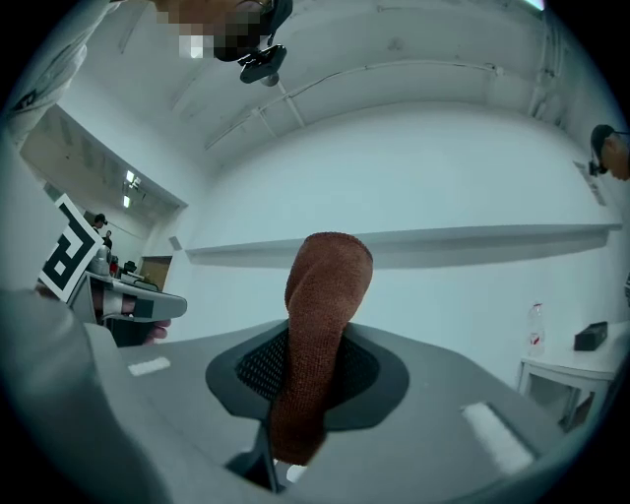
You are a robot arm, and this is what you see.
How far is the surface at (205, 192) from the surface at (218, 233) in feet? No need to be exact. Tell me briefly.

About 4ft apart.

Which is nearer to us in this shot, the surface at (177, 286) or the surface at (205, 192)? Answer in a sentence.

The surface at (177, 286) sits closer.

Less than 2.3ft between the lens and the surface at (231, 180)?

no

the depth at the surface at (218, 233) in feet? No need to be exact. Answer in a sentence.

It's roughly 4ft from the lens.

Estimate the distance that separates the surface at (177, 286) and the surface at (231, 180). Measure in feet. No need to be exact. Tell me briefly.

Roughly 5ft.

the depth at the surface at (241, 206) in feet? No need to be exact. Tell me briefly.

Depth: 4ft.

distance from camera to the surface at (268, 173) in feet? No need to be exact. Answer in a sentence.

The depth is 4ft.

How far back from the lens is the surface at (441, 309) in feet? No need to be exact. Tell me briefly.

Maybe 2ft.

